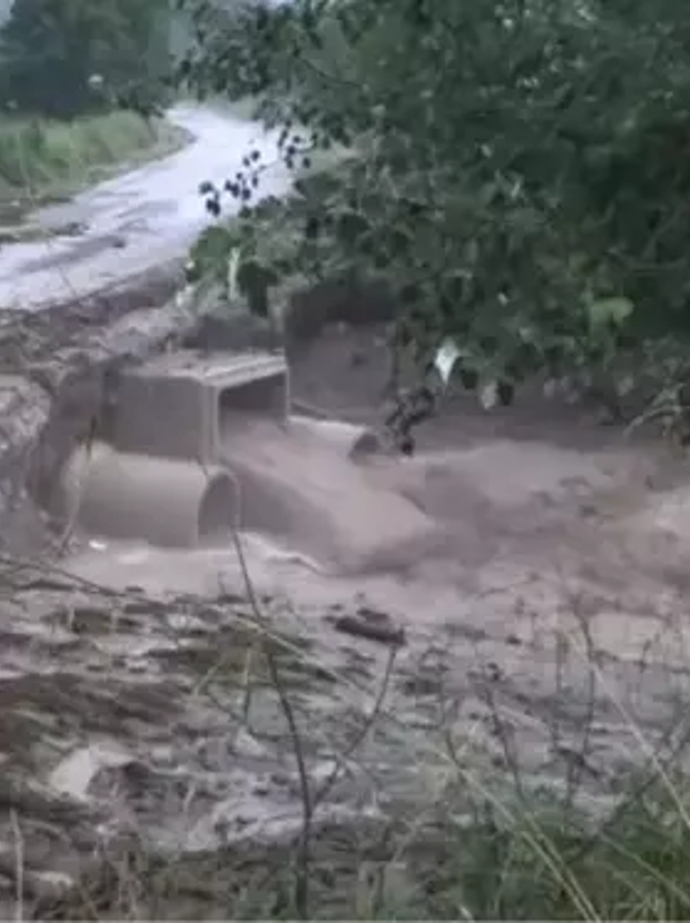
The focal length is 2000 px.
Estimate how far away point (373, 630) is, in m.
10.938
